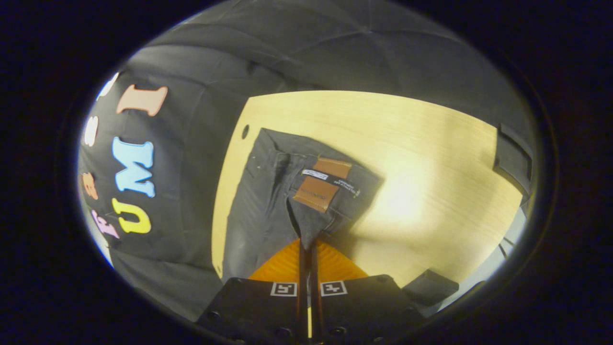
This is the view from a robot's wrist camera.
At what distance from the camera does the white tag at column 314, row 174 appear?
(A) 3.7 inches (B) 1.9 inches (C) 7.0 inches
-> C
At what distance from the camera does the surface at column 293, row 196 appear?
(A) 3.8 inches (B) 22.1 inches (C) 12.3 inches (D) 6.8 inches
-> D
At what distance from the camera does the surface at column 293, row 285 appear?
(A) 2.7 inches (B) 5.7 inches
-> A
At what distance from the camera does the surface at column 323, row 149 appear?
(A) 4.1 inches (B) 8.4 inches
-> B
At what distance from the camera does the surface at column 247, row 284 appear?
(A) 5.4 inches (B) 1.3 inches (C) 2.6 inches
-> C
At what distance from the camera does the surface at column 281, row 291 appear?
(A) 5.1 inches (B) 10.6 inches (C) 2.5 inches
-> C
